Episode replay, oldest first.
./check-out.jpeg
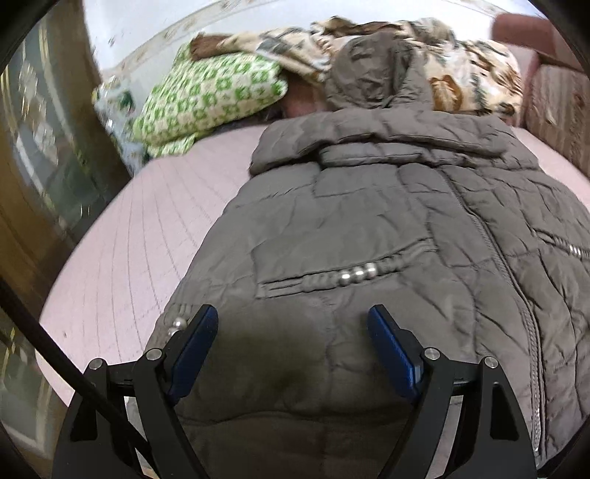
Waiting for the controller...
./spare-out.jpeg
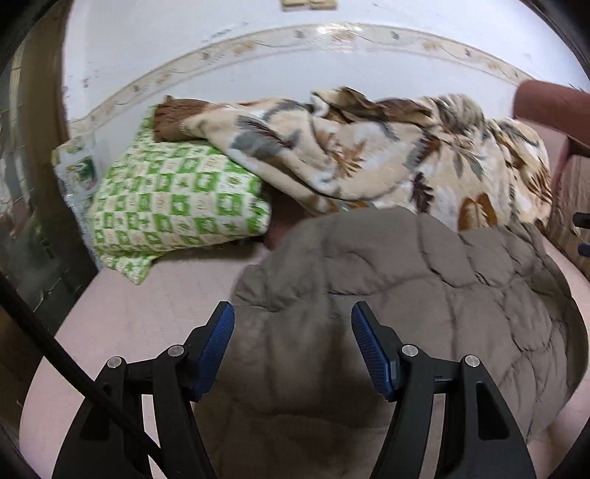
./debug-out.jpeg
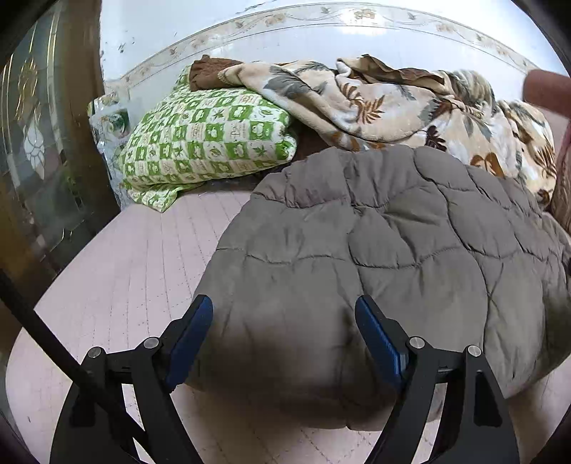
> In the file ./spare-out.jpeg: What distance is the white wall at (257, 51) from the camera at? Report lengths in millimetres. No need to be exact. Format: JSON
{"result_mm": 490}
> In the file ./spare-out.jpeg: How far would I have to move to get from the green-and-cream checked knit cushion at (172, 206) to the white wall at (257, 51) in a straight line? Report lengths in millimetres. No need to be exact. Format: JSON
{"result_mm": 541}
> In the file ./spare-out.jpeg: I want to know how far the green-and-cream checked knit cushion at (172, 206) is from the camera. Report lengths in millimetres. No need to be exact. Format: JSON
{"result_mm": 359}
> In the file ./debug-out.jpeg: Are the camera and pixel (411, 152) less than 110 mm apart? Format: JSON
{"result": false}
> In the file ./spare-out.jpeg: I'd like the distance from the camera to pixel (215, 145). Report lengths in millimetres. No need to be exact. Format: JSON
{"result_mm": 369}
